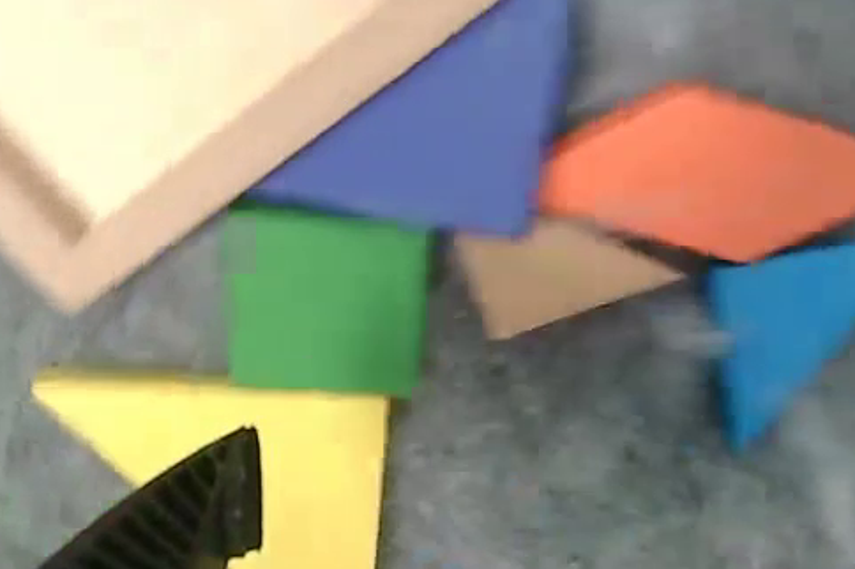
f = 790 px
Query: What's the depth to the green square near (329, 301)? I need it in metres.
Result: 0.148 metres
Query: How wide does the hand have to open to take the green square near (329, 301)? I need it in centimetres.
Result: 3.7 centimetres
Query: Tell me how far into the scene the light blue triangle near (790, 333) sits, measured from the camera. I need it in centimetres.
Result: 15.5 centimetres
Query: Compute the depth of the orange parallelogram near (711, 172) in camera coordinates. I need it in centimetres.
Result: 13.8 centimetres
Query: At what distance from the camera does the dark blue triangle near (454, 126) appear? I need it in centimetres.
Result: 13.2 centimetres
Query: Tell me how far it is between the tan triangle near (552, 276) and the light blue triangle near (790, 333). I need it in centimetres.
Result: 5.0 centimetres
